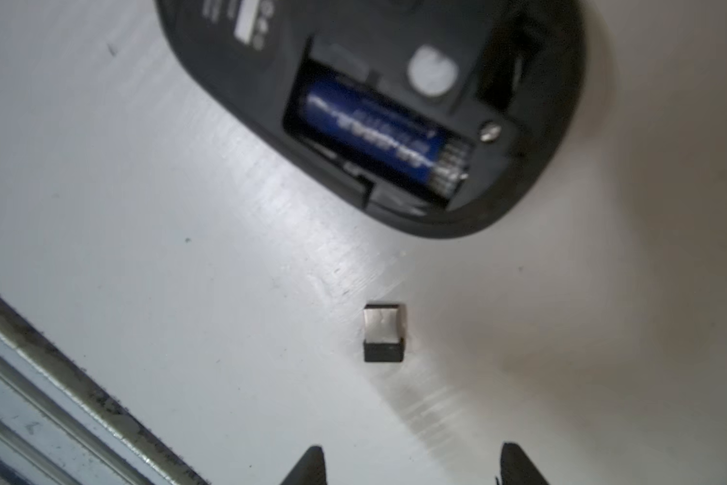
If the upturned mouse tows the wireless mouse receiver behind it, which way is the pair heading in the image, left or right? Left
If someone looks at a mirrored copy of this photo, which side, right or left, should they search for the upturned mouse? Right
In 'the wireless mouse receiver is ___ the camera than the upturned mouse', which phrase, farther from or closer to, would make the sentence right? Farther from
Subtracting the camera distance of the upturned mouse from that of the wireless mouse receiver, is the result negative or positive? Positive
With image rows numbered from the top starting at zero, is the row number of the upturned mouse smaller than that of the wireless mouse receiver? Yes
